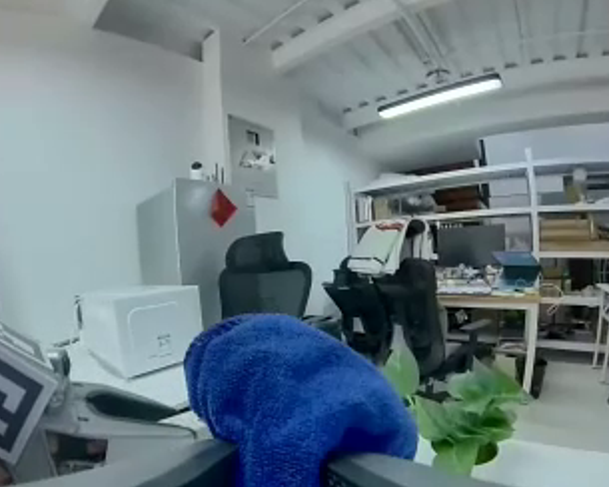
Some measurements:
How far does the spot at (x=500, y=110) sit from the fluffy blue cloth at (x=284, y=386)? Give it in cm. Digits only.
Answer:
405.0
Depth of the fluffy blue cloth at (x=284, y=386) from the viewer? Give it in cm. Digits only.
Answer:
8.8
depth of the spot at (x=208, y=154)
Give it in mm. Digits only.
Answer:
2105
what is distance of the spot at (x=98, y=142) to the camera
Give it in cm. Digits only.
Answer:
155.0
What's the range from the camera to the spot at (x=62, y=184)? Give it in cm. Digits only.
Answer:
137.3
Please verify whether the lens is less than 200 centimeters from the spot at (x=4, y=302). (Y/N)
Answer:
Y
